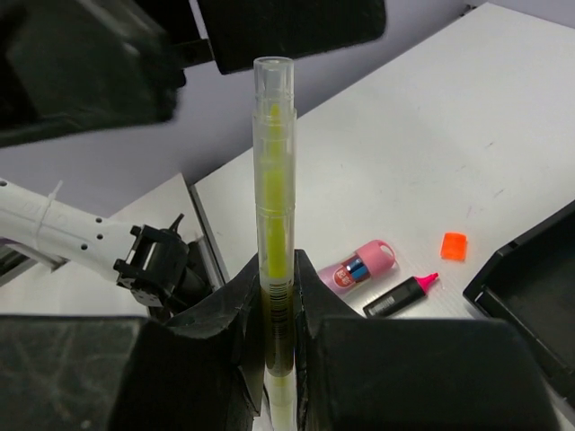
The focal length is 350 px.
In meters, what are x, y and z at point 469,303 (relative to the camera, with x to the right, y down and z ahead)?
(0.197, 0.103, 0.397)

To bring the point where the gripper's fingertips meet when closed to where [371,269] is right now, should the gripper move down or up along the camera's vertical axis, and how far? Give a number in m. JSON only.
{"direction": "down", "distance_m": 0.050}

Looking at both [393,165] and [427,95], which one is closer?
[393,165]

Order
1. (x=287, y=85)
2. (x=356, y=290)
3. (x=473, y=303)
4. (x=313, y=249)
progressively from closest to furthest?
(x=287, y=85), (x=473, y=303), (x=356, y=290), (x=313, y=249)

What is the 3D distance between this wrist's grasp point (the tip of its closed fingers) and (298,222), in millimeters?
403

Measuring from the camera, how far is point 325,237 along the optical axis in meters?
0.519

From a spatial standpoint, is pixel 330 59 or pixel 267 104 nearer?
pixel 267 104

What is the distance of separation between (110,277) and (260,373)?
374 mm

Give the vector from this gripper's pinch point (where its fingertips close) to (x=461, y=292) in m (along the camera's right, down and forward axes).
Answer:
(0.199, 0.073, 0.259)

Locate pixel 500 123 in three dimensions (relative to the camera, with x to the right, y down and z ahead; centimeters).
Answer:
(30.7, -13.4, 52.3)

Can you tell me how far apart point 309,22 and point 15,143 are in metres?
0.081

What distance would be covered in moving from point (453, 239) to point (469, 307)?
0.278 feet

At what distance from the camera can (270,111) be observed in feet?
0.248

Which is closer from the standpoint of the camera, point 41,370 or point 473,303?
point 41,370

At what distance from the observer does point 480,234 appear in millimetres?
438

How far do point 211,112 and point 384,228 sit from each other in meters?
0.400

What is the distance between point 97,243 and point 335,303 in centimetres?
38.7

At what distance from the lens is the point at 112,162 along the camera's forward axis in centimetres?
65.6

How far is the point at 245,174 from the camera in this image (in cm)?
66.2

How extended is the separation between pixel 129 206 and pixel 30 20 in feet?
2.350

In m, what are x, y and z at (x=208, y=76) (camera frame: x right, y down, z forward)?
(-0.155, -0.244, 0.628)

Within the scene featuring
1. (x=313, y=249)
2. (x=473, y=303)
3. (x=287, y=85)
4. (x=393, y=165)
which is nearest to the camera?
(x=287, y=85)

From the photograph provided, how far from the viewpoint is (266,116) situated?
0.076 meters

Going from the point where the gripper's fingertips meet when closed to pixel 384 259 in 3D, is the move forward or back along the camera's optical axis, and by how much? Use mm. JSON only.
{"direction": "forward", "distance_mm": 284}

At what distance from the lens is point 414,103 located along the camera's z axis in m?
0.610

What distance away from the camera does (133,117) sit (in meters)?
0.059

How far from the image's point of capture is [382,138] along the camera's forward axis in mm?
591
